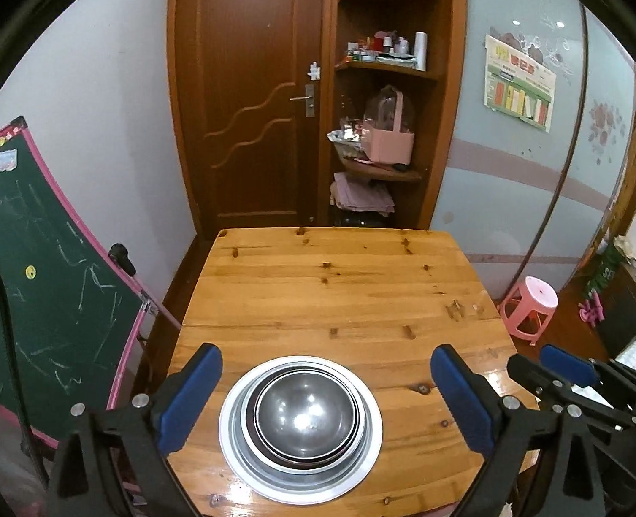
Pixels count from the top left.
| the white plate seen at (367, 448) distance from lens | 268 mm |
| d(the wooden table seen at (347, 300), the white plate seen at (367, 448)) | 281 mm |
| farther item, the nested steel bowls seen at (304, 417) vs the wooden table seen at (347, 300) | the wooden table |
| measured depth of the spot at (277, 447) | 216 mm |
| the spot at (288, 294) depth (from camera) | 506 mm |
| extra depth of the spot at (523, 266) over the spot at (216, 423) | 869 mm |
